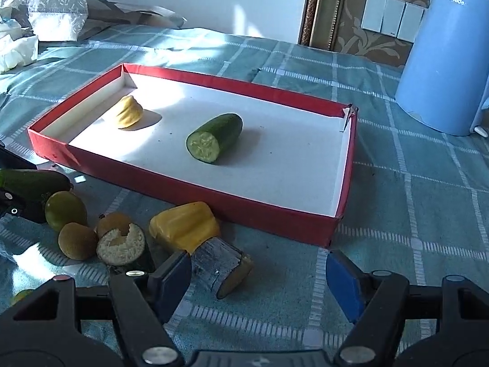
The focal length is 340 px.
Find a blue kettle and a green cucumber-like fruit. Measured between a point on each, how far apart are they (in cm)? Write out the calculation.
Blue kettle: pixel (448, 76), depth: about 42.3 cm
Green cucumber-like fruit: pixel (218, 133), depth: about 31.7 cm
Offset across the image: about 33.3 cm
Depth offset = 42.3 - 31.7 = 10.6 cm
Distance = sqrt(offset across the image^2 + depth offset^2) = sqrt(33.3^2 + 10.6^2) = 34.9 cm
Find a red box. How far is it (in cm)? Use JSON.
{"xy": [88, 157], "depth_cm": 27.5}
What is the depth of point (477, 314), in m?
0.07
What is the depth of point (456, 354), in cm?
5.0
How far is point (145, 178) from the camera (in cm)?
26.9
